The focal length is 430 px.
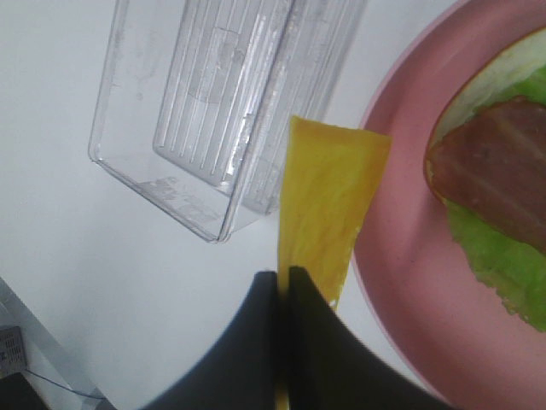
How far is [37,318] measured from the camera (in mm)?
467

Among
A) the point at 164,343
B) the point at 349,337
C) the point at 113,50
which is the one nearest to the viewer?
the point at 349,337

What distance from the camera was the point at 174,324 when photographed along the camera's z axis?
0.343 metres

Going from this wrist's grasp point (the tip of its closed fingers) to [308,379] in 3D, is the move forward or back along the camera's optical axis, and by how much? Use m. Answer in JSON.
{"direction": "back", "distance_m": 0.051}

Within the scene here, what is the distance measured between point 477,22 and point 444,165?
0.065 m

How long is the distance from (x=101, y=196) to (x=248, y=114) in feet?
0.578

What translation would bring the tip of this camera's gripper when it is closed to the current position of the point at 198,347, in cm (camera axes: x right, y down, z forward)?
(-5.8, 9.0, 20.9)

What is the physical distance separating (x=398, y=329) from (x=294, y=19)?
15.9 cm

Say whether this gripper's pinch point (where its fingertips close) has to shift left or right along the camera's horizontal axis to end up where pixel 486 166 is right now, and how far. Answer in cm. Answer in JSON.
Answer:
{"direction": "right", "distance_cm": 8.7}

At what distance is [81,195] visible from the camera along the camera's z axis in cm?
39.5

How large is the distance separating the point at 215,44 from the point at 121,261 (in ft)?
0.668

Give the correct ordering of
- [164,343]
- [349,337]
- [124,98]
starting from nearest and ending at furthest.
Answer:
[349,337], [124,98], [164,343]

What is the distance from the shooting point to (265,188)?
278mm

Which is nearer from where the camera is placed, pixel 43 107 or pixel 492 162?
pixel 492 162

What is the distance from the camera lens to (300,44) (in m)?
0.254

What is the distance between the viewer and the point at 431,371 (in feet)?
0.673

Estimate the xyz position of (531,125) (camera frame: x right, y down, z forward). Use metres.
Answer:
(0.101, -0.025, 0.168)

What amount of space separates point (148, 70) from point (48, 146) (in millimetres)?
167

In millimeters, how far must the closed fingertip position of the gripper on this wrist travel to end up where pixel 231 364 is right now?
47

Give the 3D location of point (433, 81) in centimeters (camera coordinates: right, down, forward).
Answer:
(7.6, -5.1, 20.4)

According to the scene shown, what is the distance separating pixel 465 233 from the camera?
188mm

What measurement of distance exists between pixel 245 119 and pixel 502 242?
167 millimetres

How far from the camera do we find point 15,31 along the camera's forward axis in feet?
1.409

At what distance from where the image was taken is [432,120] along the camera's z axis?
208 millimetres

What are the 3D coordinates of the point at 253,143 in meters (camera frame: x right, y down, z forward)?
(-0.010, -0.024, 0.224)

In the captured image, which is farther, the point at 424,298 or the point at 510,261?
the point at 424,298

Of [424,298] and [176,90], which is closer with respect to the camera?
[424,298]
